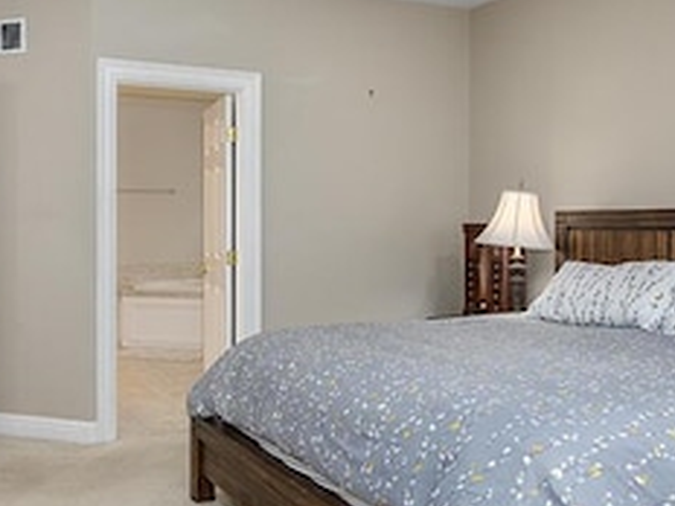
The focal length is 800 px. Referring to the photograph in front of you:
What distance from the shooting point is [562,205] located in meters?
4.73

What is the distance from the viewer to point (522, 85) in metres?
5.00

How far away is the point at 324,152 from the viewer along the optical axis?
16.1ft

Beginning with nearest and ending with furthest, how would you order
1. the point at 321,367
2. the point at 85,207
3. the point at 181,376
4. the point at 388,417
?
the point at 388,417
the point at 321,367
the point at 85,207
the point at 181,376

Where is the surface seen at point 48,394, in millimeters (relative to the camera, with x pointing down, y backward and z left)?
(776, -4286, 1599)

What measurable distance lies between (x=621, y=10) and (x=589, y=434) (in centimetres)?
322

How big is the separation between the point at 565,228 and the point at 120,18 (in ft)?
8.88

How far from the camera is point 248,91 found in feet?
15.1

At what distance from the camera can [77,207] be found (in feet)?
13.9

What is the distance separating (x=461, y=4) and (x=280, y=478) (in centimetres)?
373

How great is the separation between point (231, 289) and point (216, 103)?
1141 mm

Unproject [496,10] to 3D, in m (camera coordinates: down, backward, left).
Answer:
(-1.57, -5.22, -1.01)

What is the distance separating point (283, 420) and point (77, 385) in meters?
2.09

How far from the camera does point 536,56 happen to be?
4.89m

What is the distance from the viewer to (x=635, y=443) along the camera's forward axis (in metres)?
1.77

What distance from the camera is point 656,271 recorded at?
11.4ft

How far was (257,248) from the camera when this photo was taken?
468cm

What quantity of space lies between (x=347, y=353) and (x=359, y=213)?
2.43 metres

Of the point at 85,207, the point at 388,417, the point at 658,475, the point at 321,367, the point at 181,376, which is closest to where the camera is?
the point at 658,475

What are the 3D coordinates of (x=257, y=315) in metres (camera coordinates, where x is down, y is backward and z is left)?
(0.37, -4.70, 0.49)

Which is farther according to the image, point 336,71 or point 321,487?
point 336,71
